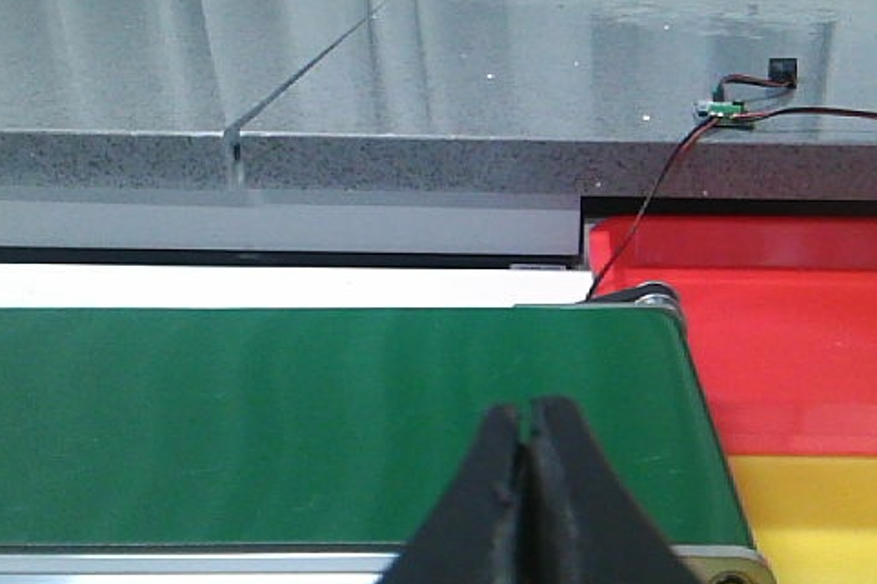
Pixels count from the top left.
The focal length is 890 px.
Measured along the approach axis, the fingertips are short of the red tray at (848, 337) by 368 millimetres.
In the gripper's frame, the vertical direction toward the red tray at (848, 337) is down.
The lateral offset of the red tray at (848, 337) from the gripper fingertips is 181 millimetres right.
